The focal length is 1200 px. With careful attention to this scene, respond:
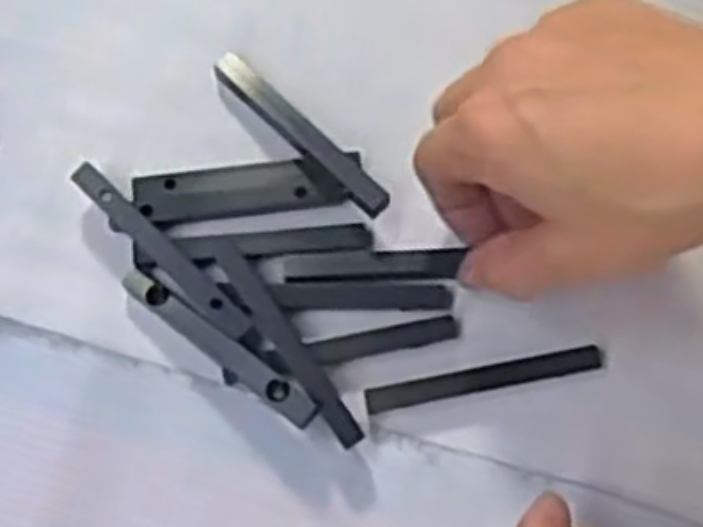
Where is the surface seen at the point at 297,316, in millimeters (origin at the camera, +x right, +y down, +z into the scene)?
(-18, 17, 389)

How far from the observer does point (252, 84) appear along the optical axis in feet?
1.289

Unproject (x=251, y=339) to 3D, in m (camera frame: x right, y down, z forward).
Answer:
(-0.032, 0.024, 0.379)

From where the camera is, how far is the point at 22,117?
400 millimetres

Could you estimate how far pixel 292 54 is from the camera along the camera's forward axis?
41.1 centimetres

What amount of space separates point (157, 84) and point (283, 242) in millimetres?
71

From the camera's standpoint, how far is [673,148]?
30.2 centimetres

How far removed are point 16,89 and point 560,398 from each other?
8.17 inches

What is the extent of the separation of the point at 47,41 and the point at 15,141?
3.7 cm

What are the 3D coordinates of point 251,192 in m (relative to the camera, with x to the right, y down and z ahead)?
(-0.033, -0.023, 0.394)

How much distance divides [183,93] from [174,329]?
0.266 ft

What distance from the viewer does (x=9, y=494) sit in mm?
377

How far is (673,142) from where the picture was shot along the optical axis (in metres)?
0.302

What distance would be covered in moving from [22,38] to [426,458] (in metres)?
0.197

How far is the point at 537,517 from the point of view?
13.07 inches

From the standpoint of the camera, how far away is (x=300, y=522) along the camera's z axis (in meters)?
0.378

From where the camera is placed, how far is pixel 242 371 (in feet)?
1.226

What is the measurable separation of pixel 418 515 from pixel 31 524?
122mm
